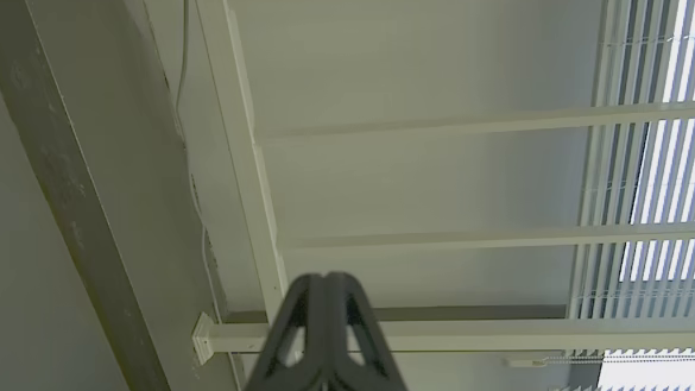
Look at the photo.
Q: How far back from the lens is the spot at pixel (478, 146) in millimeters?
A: It's 1082 millimetres away.
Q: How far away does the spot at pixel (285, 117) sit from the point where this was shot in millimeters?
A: About 1082 millimetres from the camera.
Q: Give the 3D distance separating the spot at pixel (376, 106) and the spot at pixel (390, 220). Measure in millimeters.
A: The distance is about 235 millimetres.
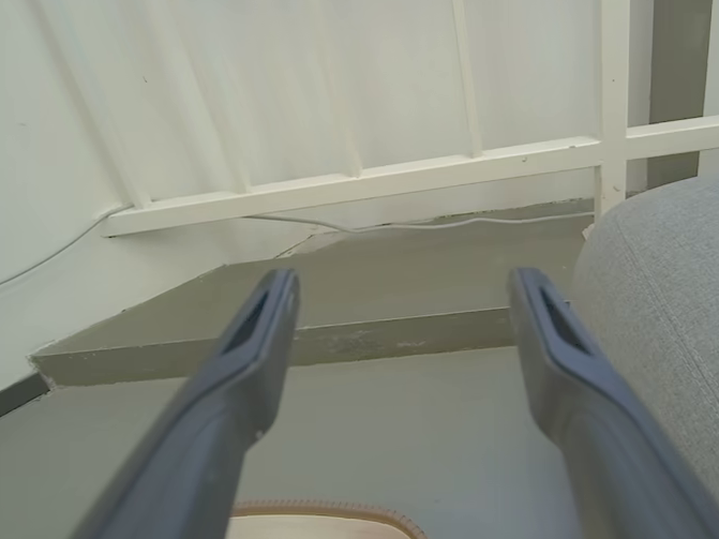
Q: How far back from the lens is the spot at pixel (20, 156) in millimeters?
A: It's 831 millimetres away.
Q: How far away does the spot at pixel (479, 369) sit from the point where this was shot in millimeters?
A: About 767 millimetres from the camera.
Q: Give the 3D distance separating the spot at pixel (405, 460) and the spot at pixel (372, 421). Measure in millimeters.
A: The distance is about 81 millimetres.
